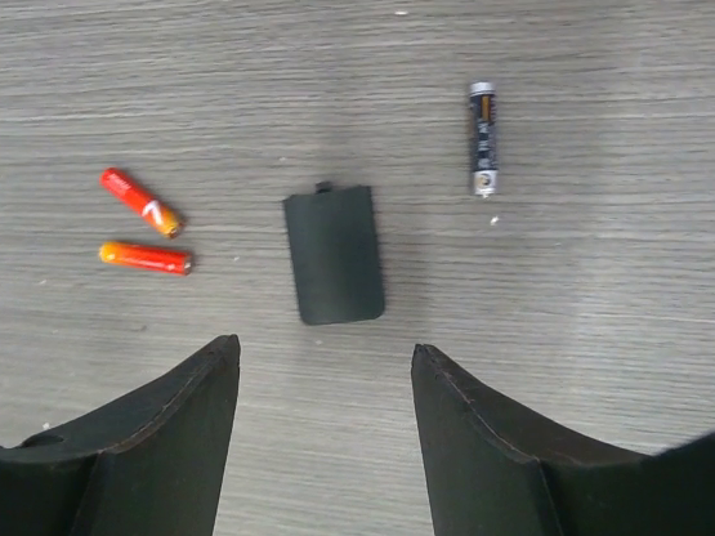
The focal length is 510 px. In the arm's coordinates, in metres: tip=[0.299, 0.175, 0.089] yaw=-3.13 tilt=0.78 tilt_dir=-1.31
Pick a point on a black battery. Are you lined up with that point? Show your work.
Black battery: pixel (482, 137)
Where the gripper would land if it went straight down: (364, 317)
Gap right in the image ≈ 0.045 m
Gap up in the image ≈ 0.072 m
Image right, in the arm's axes = (cos(yaw), sin(yaw)) = (cos(-3.13), sin(-3.13)) = (-1.000, -0.012)
Image up, in the arm's axes = (-sin(yaw), cos(yaw)) = (0.012, -1.000)
Move = gap right * image right + gap up * image up = 0.045 * (-1.000, -0.012) + 0.072 * (0.012, -1.000) = (-0.044, -0.073) m
Goal = tip + move = (0.299, 0.175) + (-0.044, -0.073) = (0.255, 0.102) m
Distance to move = sqrt((-0.044)^2 + (-0.073)^2) = 0.085 m
Lined up (within 0.02 m)? 0.085 >= 0.02, so no
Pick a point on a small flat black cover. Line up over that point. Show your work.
Small flat black cover: pixel (335, 255)
Where the gripper would land if it went straight down: (364, 317)
Gap right in the image ≈ -0.013 m
Gap up in the image ≈ 0.026 m
Image right, in the arm's axes = (cos(yaw), sin(yaw)) = (cos(-3.13), sin(-3.13)) = (-1.000, -0.012)
Image up, in the arm's axes = (-sin(yaw), cos(yaw)) = (0.012, -1.000)
Move = gap right * image right + gap up * image up = -0.013 * (-1.000, -0.012) + 0.026 * (0.012, -1.000) = (0.013, -0.026) m
Goal = tip + move = (0.299, 0.175) + (0.013, -0.026) = (0.312, 0.149) m
Distance to move = sqrt(0.013^2 + (-0.026)^2) = 0.029 m
Already lined up (within 0.02 m)? 0.029 >= 0.02, so no
